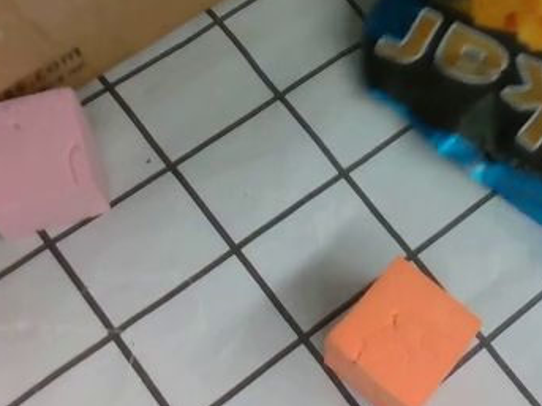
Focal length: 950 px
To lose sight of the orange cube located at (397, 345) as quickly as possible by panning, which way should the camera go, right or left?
left
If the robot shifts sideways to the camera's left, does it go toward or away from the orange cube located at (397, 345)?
away from
